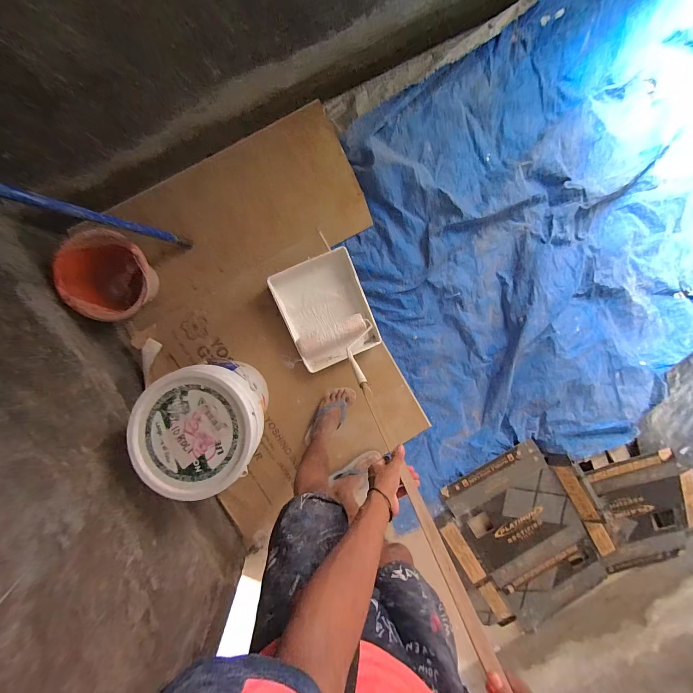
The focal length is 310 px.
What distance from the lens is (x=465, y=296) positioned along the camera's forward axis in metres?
1.113

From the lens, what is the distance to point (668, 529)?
4.050ft

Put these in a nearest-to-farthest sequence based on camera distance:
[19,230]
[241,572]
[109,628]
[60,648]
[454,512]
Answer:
1. [60,648]
2. [109,628]
3. [19,230]
4. [241,572]
5. [454,512]

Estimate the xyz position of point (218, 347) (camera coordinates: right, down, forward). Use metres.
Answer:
(-0.444, 0.004, 1.059)

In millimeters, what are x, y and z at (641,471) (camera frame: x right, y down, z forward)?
(1122, 477, 1163)

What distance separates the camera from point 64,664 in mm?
524

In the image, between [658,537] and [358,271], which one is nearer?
[358,271]

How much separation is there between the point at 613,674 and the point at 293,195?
199.1cm

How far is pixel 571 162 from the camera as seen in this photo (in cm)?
107.9

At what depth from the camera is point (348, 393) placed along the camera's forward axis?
3.649 feet

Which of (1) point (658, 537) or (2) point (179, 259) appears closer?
(2) point (179, 259)

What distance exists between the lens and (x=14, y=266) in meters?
0.768

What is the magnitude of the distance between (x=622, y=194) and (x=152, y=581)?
187.7 centimetres

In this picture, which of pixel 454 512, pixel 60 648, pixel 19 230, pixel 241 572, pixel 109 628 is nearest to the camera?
pixel 60 648

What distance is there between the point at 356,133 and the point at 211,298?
29.32 inches

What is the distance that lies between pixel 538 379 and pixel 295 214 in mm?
1041

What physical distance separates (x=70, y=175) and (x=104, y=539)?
911 mm

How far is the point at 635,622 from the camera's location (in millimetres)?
1168

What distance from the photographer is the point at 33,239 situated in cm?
85.4

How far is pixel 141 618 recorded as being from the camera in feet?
2.234

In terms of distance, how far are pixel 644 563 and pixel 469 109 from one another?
1944 mm

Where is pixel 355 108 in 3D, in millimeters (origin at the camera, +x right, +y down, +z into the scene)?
(32, -803, 1030)

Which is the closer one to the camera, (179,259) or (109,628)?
(109,628)
